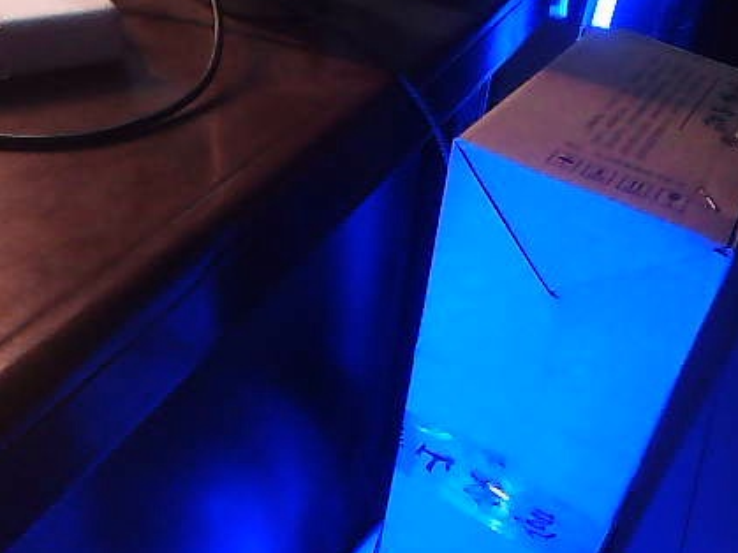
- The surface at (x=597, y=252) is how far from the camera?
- The distance between the lens and the surface at (x=597, y=252) is 30.7 centimetres.
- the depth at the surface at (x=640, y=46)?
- The surface at (x=640, y=46) sits 40.9 centimetres from the camera.
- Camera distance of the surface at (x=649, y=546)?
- Relative to the camera, the surface at (x=649, y=546) sits at a depth of 114.4 centimetres.
